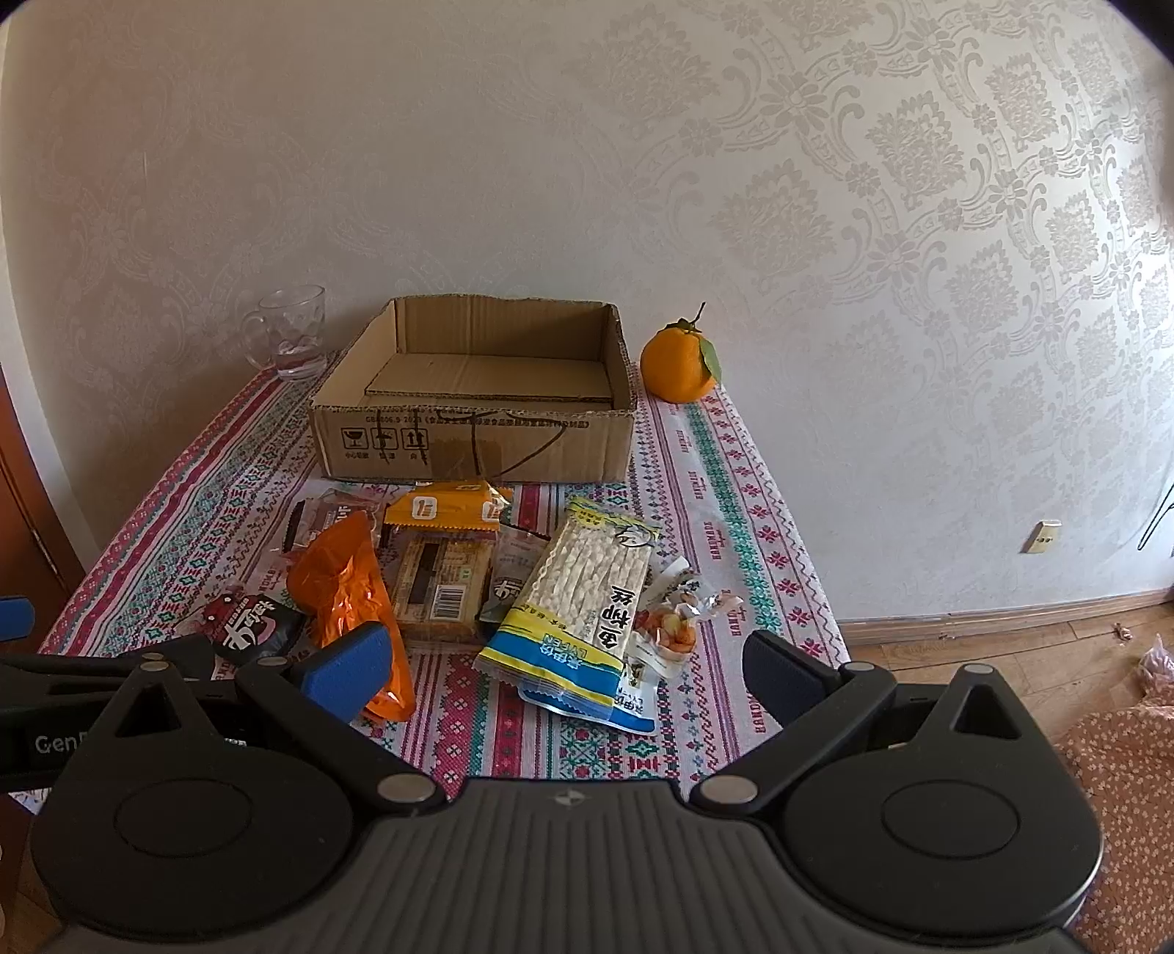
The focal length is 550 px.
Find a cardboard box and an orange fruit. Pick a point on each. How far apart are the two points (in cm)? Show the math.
Cardboard box: pixel (450, 385), depth ≈ 53.5 cm
Orange fruit: pixel (679, 362), depth ≈ 53.3 cm
Difference across the image ≈ 23.4 cm
Depth difference = 53.5 - 53.3 = 0.2 cm
Total distance = √(difference across the image² + depth difference²) = √(23.4² + 0.2²) = 23.4 cm
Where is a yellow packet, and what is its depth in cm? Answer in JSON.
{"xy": [446, 505], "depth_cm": 33.0}
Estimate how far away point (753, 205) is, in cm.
52.1
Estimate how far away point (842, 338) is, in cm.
61.7
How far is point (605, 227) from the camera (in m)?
0.54
